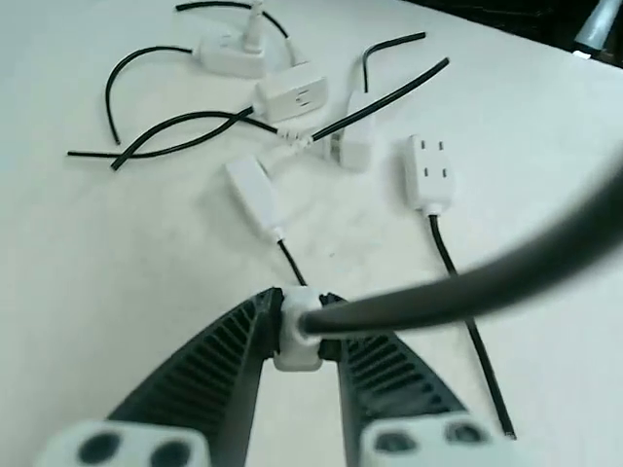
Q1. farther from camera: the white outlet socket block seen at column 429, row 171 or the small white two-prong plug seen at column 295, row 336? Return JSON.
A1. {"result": "white outlet socket block"}

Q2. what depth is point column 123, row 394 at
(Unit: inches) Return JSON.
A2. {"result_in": 8.7}

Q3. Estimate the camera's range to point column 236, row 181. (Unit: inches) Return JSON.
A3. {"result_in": 10.0}

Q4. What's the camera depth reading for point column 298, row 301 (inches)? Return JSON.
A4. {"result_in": 4.7}

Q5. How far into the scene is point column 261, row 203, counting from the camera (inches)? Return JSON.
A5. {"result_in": 9.8}

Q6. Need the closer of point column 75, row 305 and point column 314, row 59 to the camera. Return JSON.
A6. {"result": "point column 75, row 305"}

